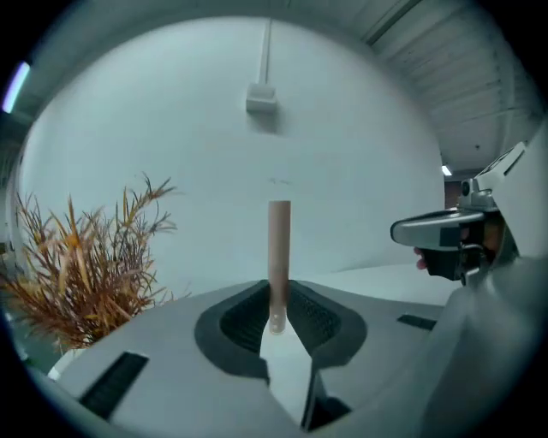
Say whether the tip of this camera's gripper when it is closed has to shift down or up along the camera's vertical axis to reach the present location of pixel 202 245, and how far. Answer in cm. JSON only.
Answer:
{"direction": "down", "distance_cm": 2.8}

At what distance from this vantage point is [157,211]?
298mm

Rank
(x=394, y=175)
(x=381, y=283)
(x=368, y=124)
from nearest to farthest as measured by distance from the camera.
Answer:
(x=381, y=283), (x=368, y=124), (x=394, y=175)

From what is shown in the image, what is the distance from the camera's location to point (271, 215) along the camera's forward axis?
99 mm

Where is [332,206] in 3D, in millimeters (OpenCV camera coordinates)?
(191, -37, 419)

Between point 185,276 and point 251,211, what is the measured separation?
0.946 ft

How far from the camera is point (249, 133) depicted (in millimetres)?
338

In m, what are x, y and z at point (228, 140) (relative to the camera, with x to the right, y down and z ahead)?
(-0.138, -0.220, 0.327)

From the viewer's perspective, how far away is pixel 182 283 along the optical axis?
1.074ft

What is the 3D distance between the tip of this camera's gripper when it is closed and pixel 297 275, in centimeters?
33.4

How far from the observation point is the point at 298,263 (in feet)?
1.330

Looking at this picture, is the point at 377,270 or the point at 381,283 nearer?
the point at 381,283

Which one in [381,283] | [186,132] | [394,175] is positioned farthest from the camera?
[394,175]

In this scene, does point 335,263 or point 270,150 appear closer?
point 270,150

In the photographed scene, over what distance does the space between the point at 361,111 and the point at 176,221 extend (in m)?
0.832

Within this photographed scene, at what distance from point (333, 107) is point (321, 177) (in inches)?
12.13

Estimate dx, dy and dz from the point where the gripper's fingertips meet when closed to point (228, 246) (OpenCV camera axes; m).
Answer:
(-0.145, 0.030, 0.243)

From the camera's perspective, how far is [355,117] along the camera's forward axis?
41.6 cm

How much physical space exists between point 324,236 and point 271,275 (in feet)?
1.176

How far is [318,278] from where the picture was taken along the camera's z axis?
0.410m

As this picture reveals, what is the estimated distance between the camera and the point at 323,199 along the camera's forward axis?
1.340 ft

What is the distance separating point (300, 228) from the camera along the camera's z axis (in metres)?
0.398

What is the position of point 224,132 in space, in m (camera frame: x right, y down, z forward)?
(-0.149, -0.248, 0.322)

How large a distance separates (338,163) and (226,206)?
0.396 m

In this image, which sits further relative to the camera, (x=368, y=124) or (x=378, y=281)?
(x=368, y=124)

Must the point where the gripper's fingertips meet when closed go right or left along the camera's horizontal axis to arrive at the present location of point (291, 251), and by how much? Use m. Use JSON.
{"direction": "right", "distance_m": 0.040}

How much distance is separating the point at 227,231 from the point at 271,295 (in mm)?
282
